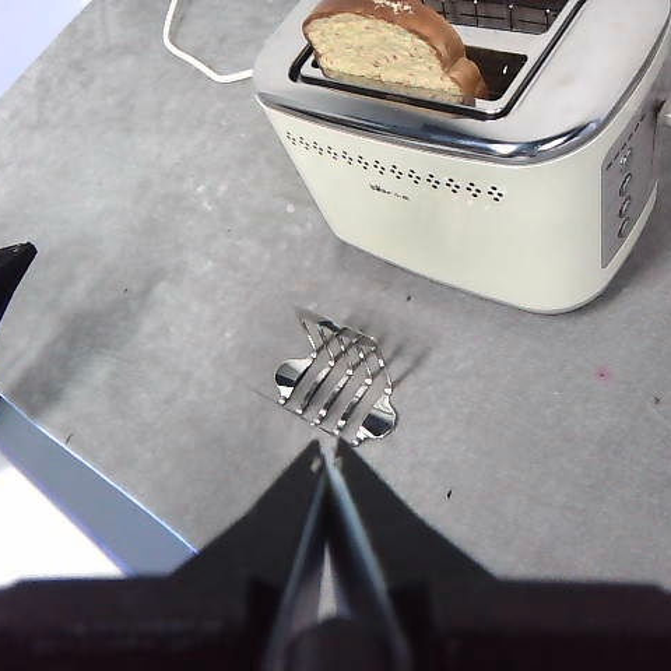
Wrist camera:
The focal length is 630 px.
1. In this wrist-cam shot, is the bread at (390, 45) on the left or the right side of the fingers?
Compared with the jaws, the bread at (390, 45) is off to the right.
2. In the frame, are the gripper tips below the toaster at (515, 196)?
Yep.
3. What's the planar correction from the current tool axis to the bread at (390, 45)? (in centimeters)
The in-plane displacement from the gripper axis to the bread at (390, 45) amounts to 3 centimeters right and 9 centimeters up.
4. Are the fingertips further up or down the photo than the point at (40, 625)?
In the photo, the fingertips appear further up.
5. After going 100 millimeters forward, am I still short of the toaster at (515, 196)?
Yep
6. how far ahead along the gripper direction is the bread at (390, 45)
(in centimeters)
To be level with the bread at (390, 45), the gripper must still advance 28 centimeters.
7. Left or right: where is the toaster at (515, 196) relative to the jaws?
To center on the toaster at (515, 196), the arm must translate right.
